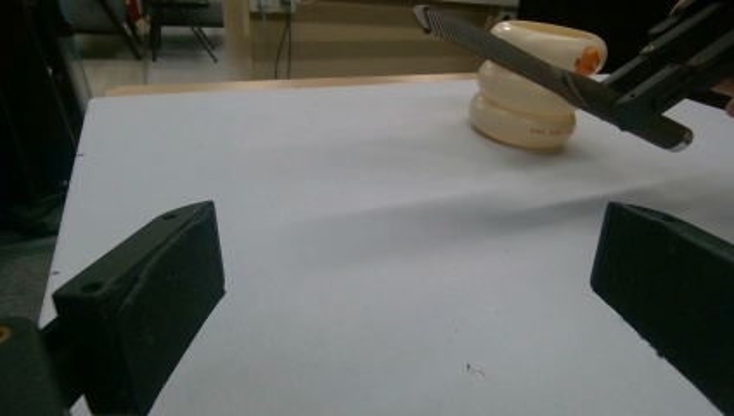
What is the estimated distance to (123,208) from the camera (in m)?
0.229

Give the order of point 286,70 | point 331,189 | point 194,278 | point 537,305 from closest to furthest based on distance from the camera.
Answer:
point 194,278
point 537,305
point 331,189
point 286,70

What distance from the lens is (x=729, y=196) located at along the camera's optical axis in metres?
0.324

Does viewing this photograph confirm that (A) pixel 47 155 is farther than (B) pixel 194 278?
Yes

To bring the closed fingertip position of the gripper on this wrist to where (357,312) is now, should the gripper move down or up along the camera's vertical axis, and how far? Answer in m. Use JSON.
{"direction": "down", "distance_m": 0.048}

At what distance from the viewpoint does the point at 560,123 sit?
34.0 centimetres

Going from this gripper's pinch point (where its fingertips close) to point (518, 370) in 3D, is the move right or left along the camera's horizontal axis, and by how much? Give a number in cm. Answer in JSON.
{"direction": "right", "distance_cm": 5.6}

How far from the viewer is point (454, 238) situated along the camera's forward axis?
0.237m

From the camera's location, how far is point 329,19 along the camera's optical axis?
1.543m

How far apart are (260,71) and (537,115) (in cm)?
144.3

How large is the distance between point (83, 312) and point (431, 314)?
0.503 feet

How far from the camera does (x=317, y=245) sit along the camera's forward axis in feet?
0.714

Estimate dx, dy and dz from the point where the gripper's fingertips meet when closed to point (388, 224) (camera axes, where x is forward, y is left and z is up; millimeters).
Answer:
(130, -4, -8)

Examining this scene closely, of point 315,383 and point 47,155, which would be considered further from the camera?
point 47,155

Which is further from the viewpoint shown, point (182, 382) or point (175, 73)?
point (175, 73)

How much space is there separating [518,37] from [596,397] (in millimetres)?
278

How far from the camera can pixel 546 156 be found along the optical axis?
1.167 ft

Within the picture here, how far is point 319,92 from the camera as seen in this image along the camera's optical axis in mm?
436

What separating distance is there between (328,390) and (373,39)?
1.728 m

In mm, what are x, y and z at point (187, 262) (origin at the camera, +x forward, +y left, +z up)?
(76, 36, -11)

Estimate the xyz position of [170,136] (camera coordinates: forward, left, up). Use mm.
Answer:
(316, 166, 61)

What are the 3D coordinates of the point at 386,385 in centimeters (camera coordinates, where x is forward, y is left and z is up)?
(15.1, -0.8, -7.1)

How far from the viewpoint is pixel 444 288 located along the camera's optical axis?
0.199 meters

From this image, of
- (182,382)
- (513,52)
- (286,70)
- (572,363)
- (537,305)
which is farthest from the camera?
(286,70)

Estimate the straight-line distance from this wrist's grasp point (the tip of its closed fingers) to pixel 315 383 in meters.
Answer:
0.083

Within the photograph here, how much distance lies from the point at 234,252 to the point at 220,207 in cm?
4.6

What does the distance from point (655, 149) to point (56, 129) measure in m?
1.568
